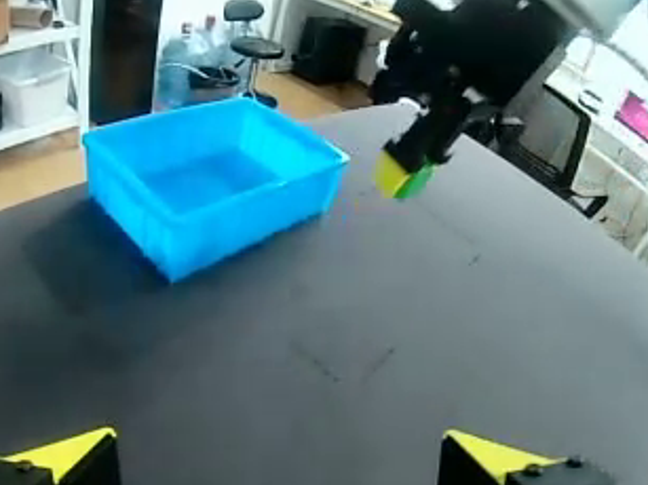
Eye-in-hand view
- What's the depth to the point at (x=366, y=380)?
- Close to 33.9 cm.
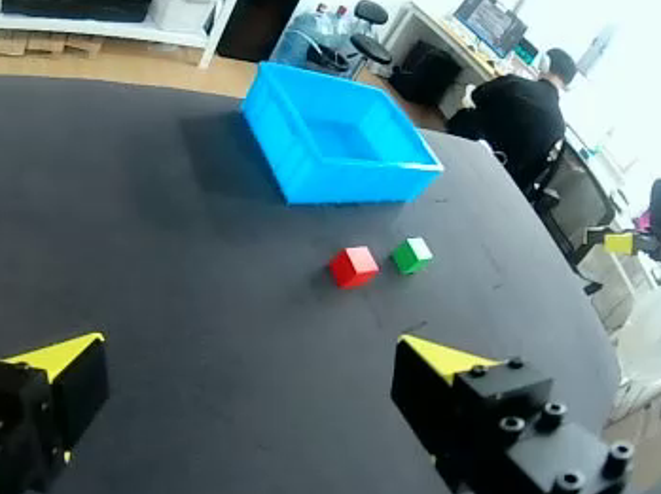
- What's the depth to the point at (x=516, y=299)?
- Close to 57.5 cm.
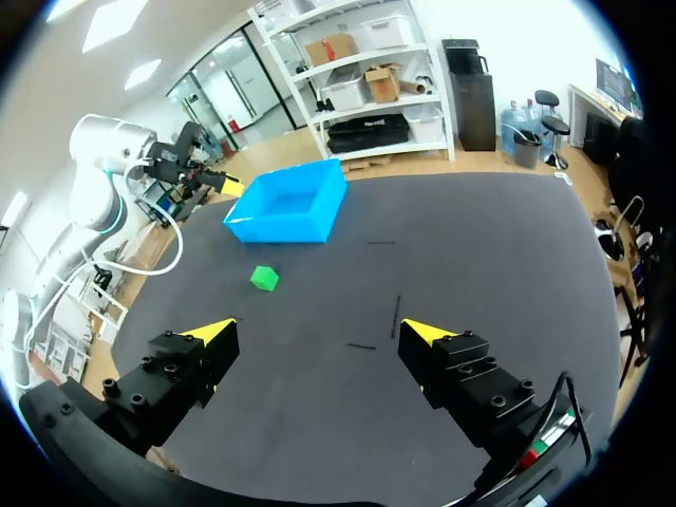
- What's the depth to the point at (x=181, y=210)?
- Close to 303.3 cm.
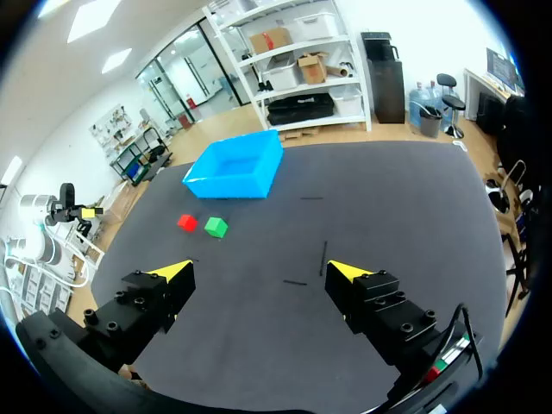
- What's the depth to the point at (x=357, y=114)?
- Close to 148.5 cm.
